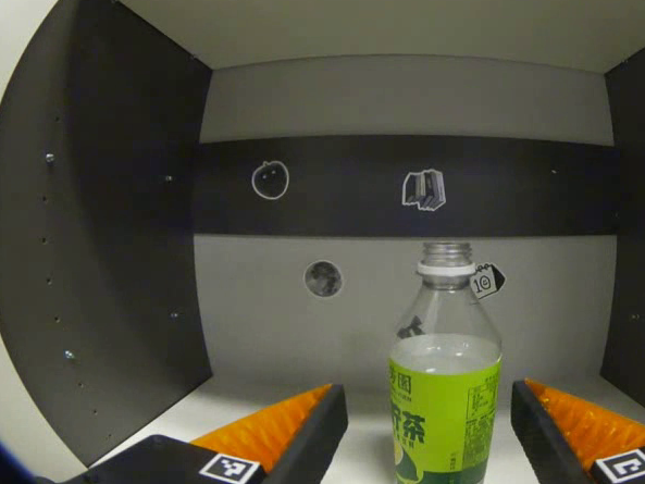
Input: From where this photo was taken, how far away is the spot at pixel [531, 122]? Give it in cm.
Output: 30.5
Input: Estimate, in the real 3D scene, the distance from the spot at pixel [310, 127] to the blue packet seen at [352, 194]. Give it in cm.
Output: blue packet not visible
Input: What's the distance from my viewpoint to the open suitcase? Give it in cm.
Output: no open suitcase in view
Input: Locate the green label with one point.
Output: [444, 382]
